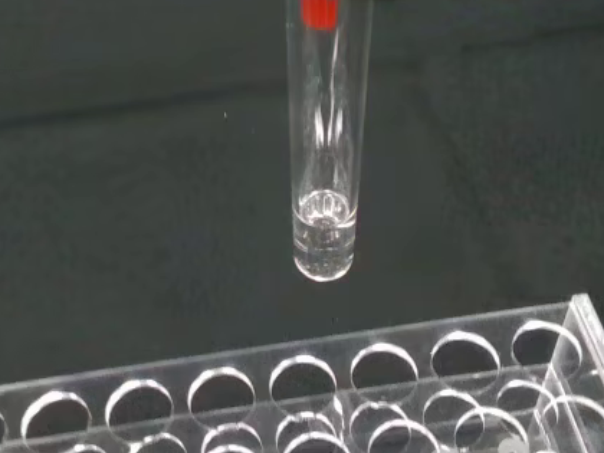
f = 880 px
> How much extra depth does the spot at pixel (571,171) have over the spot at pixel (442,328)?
About 13.7 cm
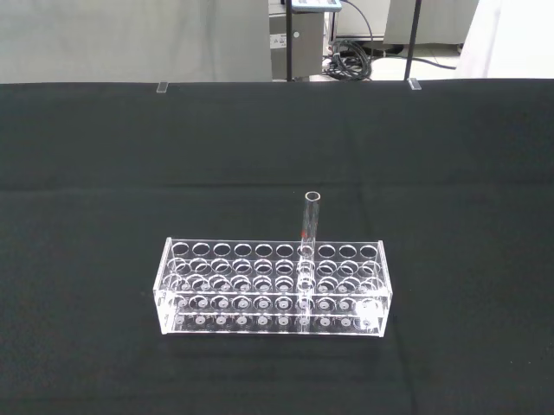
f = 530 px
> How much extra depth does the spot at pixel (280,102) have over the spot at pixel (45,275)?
About 33.5 cm
